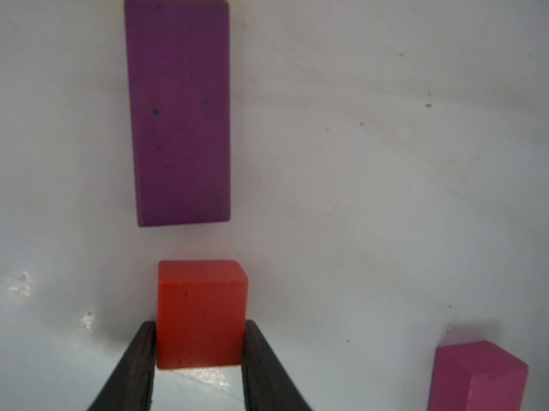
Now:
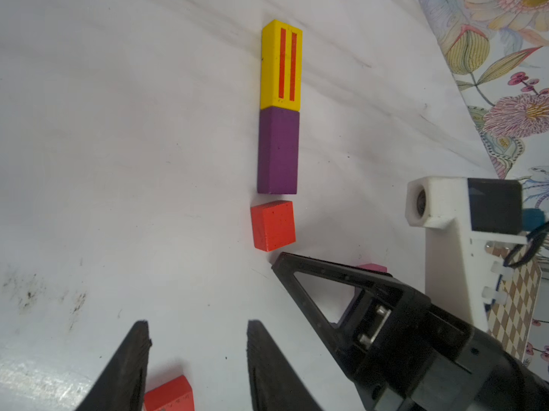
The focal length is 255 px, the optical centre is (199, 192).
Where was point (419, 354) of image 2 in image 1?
moved
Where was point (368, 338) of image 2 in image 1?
out of view
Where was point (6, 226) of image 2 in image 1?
out of view
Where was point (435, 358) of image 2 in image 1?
moved
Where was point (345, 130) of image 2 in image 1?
[418, 34]
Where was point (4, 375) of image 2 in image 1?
out of view
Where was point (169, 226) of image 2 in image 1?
out of view
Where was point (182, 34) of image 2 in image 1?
out of view
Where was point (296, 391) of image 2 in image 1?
on the gripper
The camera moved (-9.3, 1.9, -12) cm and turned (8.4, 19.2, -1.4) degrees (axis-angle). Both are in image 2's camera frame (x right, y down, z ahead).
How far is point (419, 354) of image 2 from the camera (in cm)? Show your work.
In image 1: it moved, so can't triangulate
Depth by eye ≈ 13.7 cm
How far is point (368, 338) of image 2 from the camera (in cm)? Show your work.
In image 1: out of view, so can't triangulate
Depth by eye ≈ 15.4 cm
